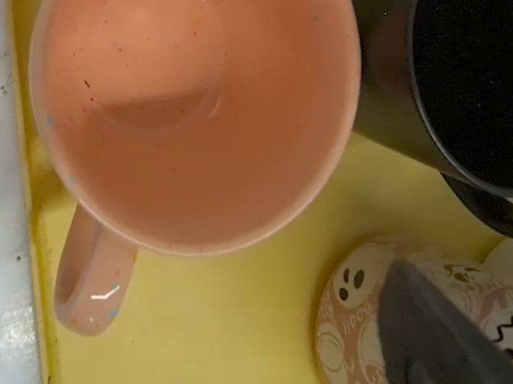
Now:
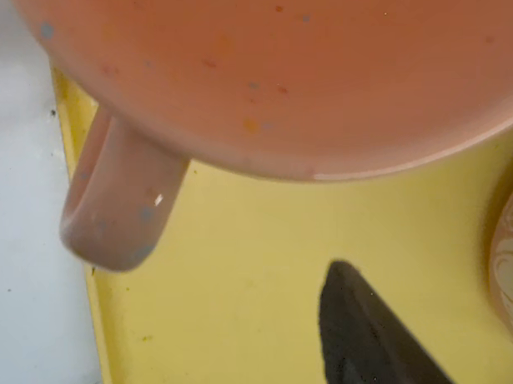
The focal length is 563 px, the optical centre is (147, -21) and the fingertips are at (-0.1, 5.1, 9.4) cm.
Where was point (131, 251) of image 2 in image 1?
[107, 316]
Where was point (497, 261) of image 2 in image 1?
[319, 342]
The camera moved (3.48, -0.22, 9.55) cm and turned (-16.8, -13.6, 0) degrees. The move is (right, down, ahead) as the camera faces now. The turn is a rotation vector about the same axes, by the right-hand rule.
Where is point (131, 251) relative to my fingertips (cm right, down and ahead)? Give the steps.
In image 1: (107, 316)
Lens distortion: small, but non-square pixels can throw off triangulation
Depth by eye ≈ 10.2 cm
Right of the camera ≈ -0.3 cm
Down from the camera ≈ 4.6 cm
From the fingertips = (right, down, depth) − fingertips = (-0.3, 4.6, 10.2) − (-0.1, 5.1, 9.4) = (-0.2, -0.5, 0.8) cm
Is that point where the fingertips would close? maybe
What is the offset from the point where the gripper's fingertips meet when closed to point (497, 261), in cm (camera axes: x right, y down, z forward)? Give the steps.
In image 1: (319, 342)
Lens distortion: small, but non-square pixels can throw off triangulation
Depth by eye ≈ 17.3 cm
Right of the camera ≈ 10.8 cm
Down from the camera ≈ 8.1 cm
From the fingertips = (right, down, depth) − fingertips = (10.8, 8.1, 17.3) − (-0.1, 5.1, 9.4) = (10.9, 3.0, 7.9) cm
Is that point where the fingertips would close? no
